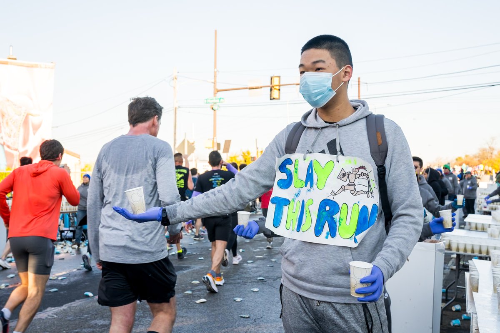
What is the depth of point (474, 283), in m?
3.852
